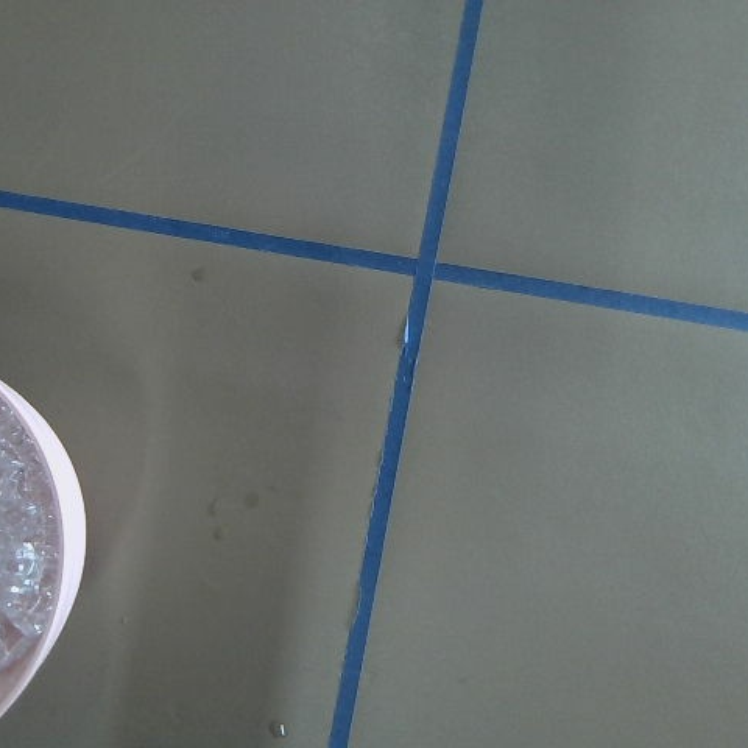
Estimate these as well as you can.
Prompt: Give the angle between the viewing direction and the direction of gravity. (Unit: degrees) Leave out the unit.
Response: 4

